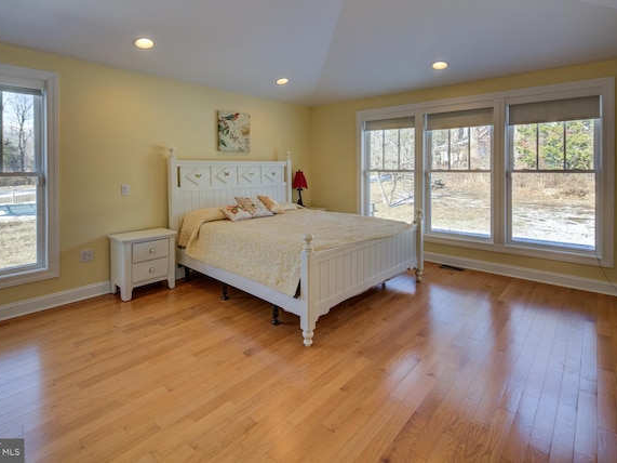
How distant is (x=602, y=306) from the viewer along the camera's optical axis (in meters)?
3.44

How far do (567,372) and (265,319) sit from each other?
2.16 metres

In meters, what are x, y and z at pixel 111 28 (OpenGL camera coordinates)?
(-1.65, 1.70, -2.97)

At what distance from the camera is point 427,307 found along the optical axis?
3400 mm

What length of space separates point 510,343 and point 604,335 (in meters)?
0.78

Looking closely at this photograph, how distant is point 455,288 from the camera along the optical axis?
3950 millimetres

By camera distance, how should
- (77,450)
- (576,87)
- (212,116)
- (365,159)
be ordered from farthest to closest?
(365,159) → (212,116) → (576,87) → (77,450)

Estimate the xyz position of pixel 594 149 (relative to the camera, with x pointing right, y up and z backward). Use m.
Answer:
(2.93, 0.83, -3.81)

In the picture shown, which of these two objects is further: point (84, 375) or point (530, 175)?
point (530, 175)

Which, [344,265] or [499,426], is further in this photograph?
[344,265]

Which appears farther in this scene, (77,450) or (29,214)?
(29,214)

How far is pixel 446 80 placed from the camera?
14.6 ft

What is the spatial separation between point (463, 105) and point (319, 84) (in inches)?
74.0

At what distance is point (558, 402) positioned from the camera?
6.67 feet

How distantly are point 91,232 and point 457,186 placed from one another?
4351 mm

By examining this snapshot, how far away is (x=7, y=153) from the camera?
3051 millimetres

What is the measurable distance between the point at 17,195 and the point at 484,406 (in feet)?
13.0

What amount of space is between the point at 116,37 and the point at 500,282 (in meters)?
4.58

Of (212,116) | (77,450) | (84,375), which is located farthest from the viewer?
(212,116)

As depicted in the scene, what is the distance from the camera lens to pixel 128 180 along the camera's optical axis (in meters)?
3.81

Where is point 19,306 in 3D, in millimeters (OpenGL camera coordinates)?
(-2584, -673, -3138)

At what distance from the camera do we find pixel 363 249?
3.25m

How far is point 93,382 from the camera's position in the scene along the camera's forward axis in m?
2.16
